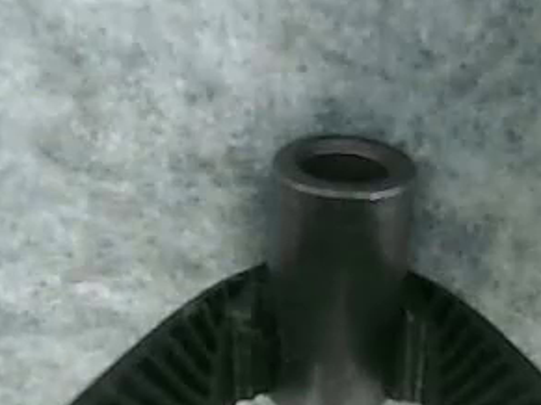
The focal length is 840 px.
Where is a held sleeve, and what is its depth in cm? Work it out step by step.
Pixel: (343, 207)
Edge pixels: (271, 272), (403, 282)
Size in the image = √((403 − 271)² + (282 − 272)²) = 132 px
Physical size ≈ 1.7 cm
Depth = focal length × physical size ÷ size in the image = 840 × 1.7 ÷ 132 = 10.8 cm
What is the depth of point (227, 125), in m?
0.112
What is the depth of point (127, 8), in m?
0.106
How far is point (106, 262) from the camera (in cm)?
12.0
